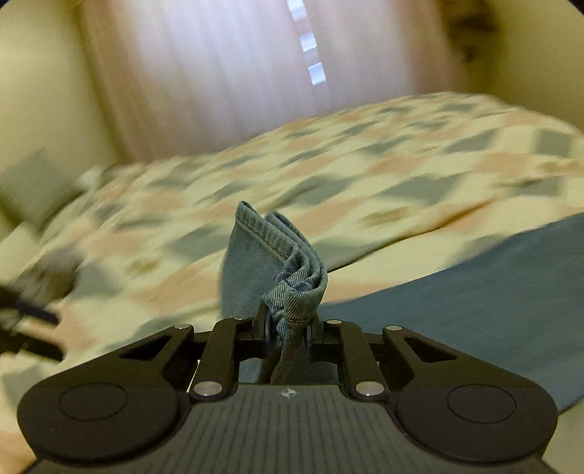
The estimated depth of the surface at column 502, row 323 from the camera is 20 cm.
The estimated depth of the jeans at pixel column 493, row 303 from the camera is 22 cm.
The estimated depth of the surface at column 125, row 85 from the camera is 140 cm.
The estimated depth of the surface at column 228, row 46 from the camera is 137 cm.
The estimated depth of the surface at column 383, row 47 from the camera is 140 cm.
The estimated depth of the surface at column 511, row 159 from the camera is 46 cm.
The camera's distance to the surface at column 448, row 186 comes out to 46 cm.
The camera is separated from the surface at column 255, row 185 by 72 cm.
